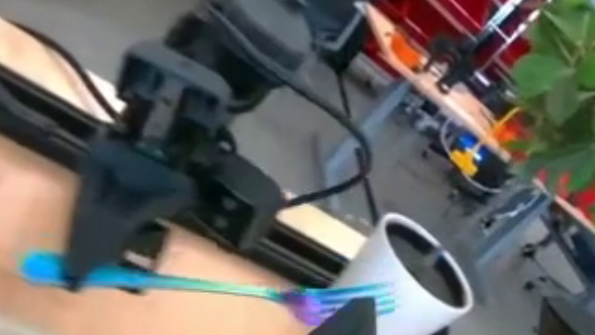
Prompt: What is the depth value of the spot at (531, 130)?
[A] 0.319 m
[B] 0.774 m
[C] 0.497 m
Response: [C]

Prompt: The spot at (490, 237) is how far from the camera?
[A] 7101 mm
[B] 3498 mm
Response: [B]

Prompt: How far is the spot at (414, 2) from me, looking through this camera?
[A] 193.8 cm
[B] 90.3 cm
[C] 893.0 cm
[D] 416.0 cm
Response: [D]

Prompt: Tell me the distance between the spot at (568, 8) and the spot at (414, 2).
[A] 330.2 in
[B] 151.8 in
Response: [B]

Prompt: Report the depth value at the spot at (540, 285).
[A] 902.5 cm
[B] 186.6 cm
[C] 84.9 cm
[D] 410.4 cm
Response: [D]

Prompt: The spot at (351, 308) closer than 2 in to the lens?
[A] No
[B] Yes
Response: [A]

